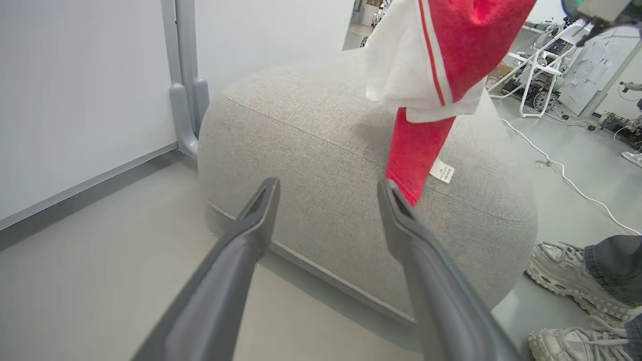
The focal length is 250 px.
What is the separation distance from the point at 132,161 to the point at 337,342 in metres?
0.598

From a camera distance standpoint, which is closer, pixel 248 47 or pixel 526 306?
pixel 526 306

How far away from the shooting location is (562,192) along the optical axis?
121.3 centimetres

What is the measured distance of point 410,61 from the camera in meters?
0.222

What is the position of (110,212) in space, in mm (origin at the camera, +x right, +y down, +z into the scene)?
(-473, 90, 530)

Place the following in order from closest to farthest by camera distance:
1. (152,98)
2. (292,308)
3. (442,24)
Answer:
1. (442,24)
2. (292,308)
3. (152,98)

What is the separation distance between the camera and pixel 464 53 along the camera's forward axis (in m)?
0.194

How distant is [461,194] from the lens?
0.302 metres

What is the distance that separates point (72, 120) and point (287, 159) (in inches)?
16.57

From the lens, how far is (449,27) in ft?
0.621

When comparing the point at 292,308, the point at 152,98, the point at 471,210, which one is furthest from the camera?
the point at 152,98

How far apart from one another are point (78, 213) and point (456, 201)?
2.391ft

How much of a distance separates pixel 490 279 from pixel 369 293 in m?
0.174

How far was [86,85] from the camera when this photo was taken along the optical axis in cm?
42.1

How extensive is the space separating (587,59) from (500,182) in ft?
11.624

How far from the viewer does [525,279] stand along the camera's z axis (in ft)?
2.136

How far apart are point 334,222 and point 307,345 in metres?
0.245

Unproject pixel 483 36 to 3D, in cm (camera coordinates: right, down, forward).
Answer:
(12.3, -10.3, 18.2)

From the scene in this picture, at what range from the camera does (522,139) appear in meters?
1.718

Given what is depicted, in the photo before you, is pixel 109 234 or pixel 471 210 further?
pixel 109 234

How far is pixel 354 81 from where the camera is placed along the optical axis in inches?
18.10

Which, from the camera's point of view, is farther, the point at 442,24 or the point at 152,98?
the point at 152,98

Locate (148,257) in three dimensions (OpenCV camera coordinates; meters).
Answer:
(-0.344, 0.170, 0.474)
